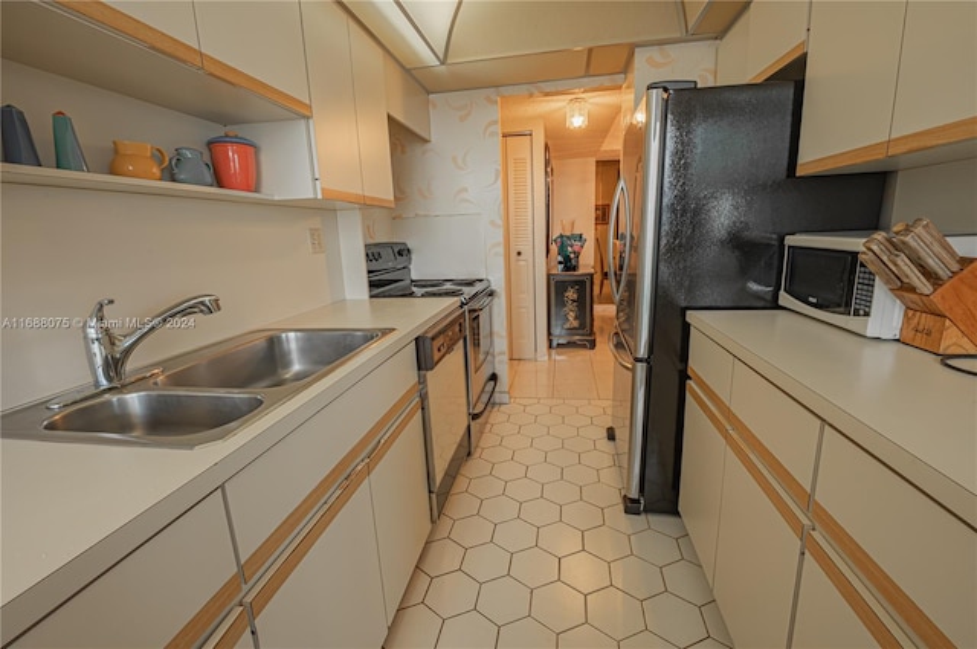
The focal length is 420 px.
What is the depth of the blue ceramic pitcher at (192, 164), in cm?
117.2
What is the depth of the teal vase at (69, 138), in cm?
89.5
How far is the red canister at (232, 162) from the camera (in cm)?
129.5
